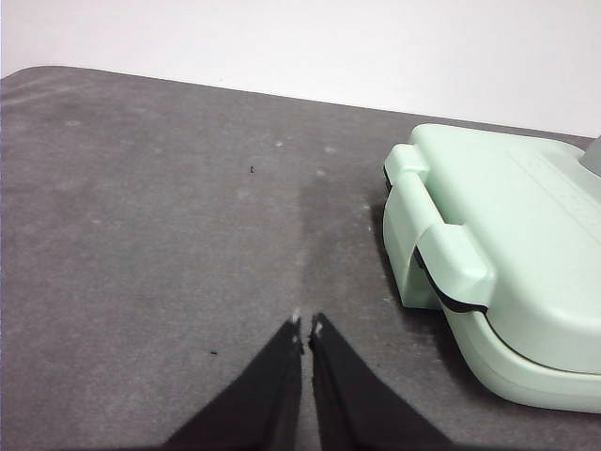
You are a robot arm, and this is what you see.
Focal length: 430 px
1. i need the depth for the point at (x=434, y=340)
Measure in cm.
Around 28.8 cm.
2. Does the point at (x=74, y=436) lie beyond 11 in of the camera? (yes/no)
No.
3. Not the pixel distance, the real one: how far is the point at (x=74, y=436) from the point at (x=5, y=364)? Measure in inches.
Around 2.5 in.
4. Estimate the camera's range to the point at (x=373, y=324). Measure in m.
Around 0.292 m.
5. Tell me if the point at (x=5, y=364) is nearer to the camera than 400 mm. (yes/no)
Yes.
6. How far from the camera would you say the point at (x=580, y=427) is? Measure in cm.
Around 24.6 cm.
